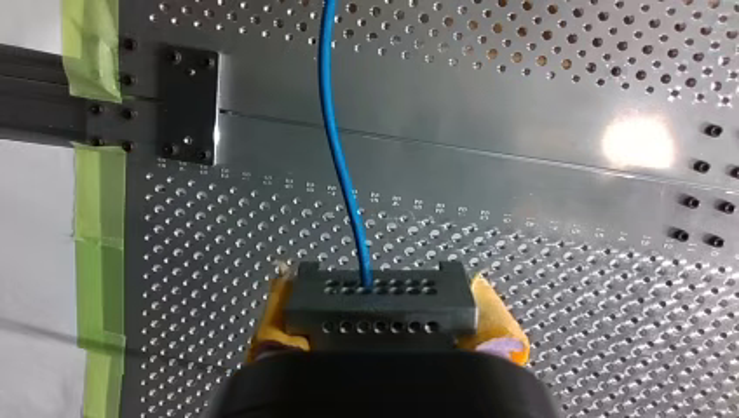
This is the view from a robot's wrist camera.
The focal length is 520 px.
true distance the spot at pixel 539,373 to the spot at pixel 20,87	55.4 centimetres
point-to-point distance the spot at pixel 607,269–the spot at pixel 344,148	25.8 centimetres
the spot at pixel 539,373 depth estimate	50.6 centimetres
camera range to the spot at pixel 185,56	45.6 centimetres
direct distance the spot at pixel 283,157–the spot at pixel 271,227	6.7 centimetres
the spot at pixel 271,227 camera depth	49.2 centimetres
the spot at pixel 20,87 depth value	48.2 centimetres
